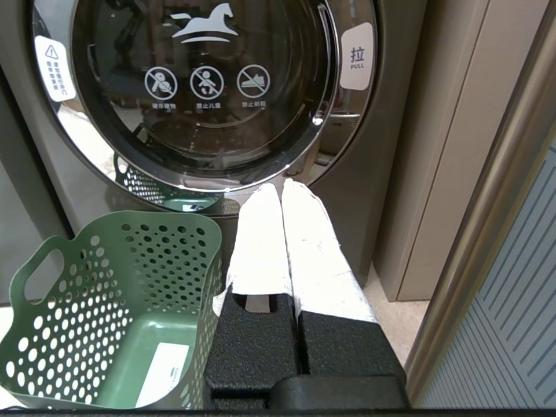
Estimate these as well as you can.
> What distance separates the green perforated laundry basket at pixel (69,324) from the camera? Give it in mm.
The depth is 652mm.
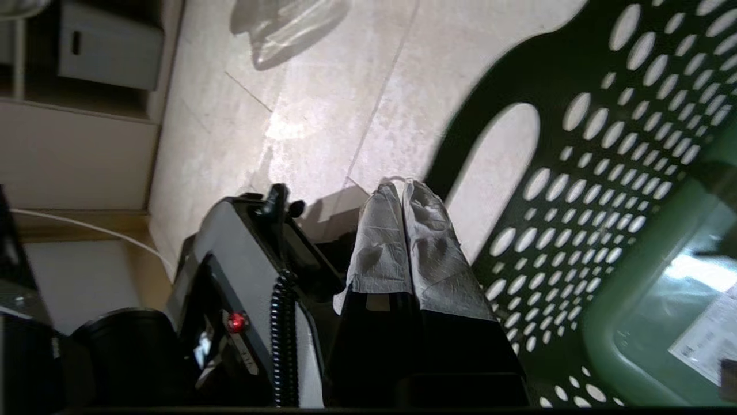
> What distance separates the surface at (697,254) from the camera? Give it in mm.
The depth is 343mm.
